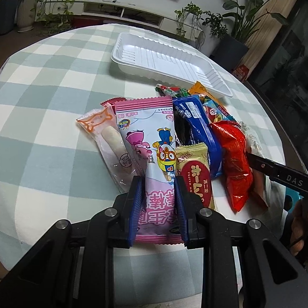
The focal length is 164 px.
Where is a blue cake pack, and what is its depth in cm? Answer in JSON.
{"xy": [197, 123], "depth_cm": 20.1}
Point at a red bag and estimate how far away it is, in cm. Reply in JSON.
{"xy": [234, 160], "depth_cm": 19.6}
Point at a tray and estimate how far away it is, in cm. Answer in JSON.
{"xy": [171, 60], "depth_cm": 42.3}
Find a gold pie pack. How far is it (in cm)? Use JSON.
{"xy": [194, 176], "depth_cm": 15.1}
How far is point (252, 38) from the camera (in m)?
2.037
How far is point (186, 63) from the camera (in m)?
0.452
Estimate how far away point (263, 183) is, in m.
0.190
